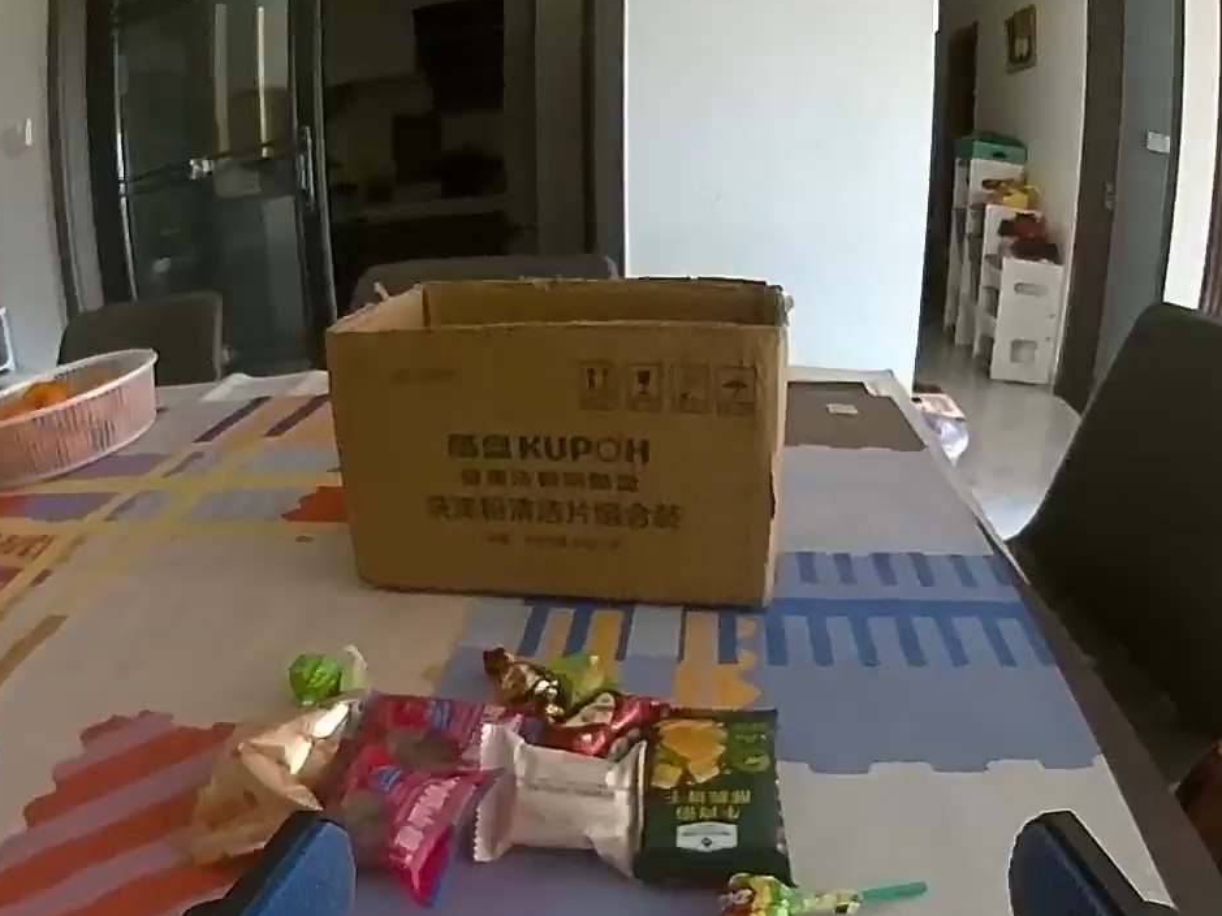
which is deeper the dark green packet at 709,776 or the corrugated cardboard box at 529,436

corrugated cardboard box

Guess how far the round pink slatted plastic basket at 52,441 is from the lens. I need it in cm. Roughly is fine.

61

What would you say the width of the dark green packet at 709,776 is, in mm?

49

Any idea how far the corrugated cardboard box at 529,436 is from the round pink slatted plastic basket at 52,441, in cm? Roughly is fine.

60

